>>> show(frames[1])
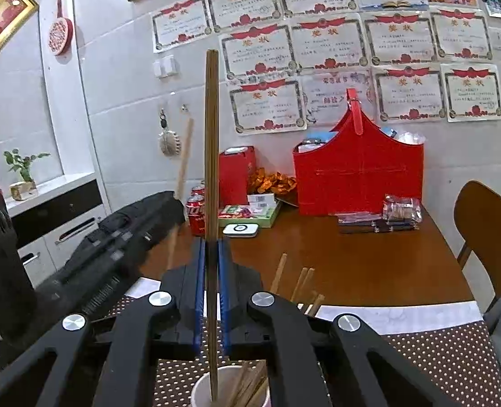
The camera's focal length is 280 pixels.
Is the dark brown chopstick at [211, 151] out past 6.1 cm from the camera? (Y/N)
Y
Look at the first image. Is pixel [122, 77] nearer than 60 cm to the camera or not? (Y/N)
N
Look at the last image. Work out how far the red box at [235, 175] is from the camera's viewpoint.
Around 96.9 cm
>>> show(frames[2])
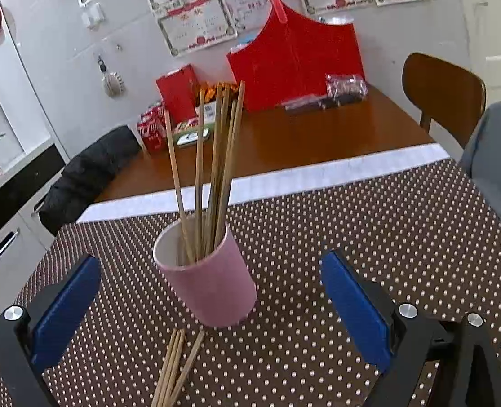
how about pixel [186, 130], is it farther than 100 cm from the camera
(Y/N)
N
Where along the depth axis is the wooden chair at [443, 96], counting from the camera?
Around 59.6 cm
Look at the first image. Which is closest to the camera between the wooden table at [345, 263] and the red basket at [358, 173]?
The wooden table
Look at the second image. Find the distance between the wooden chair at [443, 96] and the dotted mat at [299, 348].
Around 73.9 cm
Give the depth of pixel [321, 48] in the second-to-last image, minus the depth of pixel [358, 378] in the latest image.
63.5 cm
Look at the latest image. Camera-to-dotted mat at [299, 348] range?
Around 24.9 cm
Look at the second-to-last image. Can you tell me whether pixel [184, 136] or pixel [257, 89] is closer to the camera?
Pixel [257, 89]
